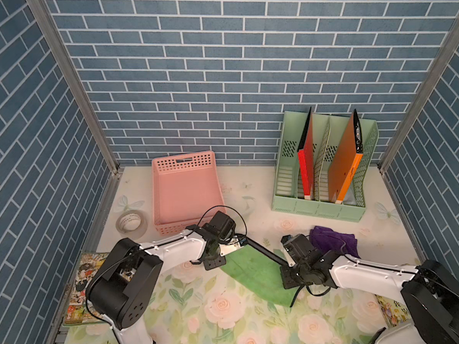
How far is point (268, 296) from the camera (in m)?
0.850
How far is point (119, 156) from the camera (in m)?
1.238
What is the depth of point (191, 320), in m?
0.830
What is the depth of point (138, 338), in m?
0.591
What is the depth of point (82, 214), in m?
1.030
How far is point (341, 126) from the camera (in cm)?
104.7
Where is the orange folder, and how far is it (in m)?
(346, 164), 0.864 m
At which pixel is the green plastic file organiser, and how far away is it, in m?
(326, 161), 1.179 m
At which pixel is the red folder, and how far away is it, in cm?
(306, 145), 87.4 cm
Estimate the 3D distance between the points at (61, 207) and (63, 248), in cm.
13.4
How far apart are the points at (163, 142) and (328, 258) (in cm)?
81.2
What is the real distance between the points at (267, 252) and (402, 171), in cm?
66.1
